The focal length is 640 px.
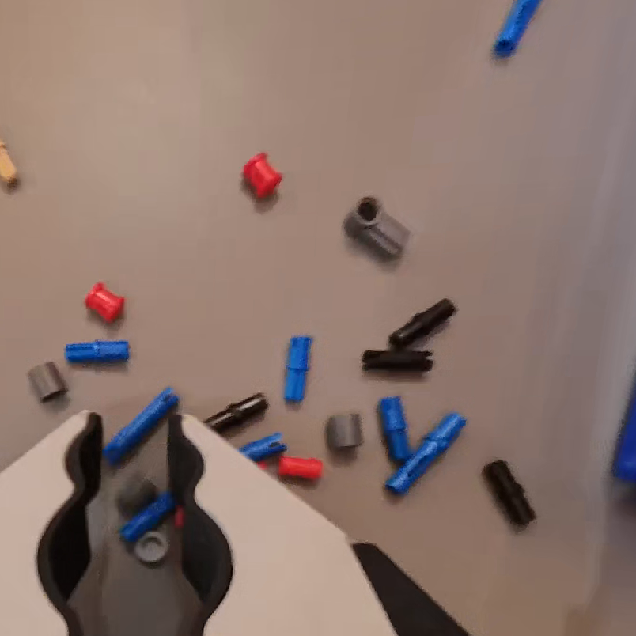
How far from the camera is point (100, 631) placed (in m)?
0.136

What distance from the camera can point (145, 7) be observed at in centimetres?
18.4

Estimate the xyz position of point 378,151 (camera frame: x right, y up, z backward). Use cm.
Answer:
(1.1, 3.8, -18.8)

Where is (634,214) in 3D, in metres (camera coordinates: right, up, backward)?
(0.073, 0.020, -0.199)

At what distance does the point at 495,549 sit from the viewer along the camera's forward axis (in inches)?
6.56

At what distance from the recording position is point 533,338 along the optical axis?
0.604ft

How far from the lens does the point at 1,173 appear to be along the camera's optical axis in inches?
6.23

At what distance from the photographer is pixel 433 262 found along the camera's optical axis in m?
0.183

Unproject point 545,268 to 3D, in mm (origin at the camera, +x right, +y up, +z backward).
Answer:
(52, 8, -190)

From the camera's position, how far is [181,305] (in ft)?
0.541

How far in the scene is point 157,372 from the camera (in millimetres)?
158

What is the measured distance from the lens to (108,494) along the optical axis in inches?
5.79
